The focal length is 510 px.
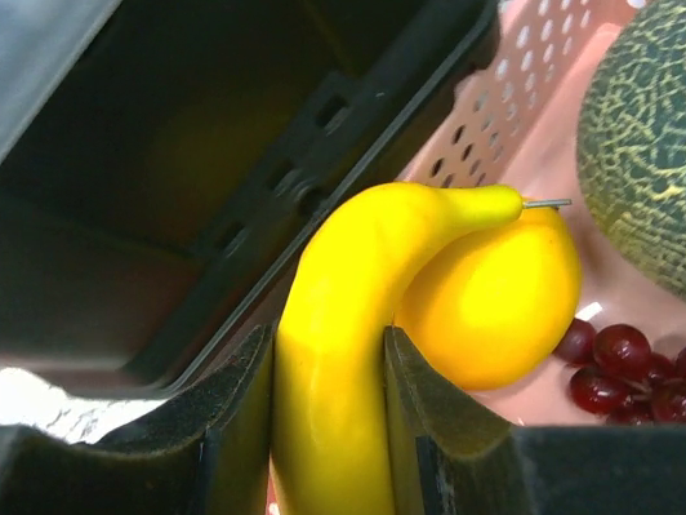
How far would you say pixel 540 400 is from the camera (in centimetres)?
22.5

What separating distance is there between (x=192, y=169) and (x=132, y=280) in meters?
0.04

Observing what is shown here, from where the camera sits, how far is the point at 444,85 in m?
0.17

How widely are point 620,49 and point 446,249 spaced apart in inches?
3.27

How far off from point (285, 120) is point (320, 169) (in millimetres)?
20

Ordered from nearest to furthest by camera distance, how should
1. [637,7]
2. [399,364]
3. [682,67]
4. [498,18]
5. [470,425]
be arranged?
[470,425], [399,364], [682,67], [498,18], [637,7]

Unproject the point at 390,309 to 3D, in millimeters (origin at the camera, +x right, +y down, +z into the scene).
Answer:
(13, 14, 136)

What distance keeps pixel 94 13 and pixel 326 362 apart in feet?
0.28

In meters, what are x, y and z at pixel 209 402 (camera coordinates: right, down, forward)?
(-0.024, 0.026, 0.091)

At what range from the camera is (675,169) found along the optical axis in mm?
136

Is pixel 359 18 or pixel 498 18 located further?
pixel 498 18

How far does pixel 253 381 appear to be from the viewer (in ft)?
0.34

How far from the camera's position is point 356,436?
114 millimetres

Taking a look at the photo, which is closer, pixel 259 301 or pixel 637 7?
pixel 259 301

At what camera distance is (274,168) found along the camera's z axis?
0.15m

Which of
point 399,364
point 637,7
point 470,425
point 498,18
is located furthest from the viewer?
point 637,7

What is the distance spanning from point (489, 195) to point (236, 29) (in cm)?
9.9

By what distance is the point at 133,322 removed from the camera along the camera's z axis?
0.496ft

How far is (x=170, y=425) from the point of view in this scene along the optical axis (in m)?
0.08

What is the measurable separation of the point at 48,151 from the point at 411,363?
8.8 centimetres

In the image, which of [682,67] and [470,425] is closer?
[470,425]

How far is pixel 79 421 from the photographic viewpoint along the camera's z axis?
32.6cm

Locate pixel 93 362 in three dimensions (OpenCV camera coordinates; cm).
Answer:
(-7.6, 3.2, 15.4)
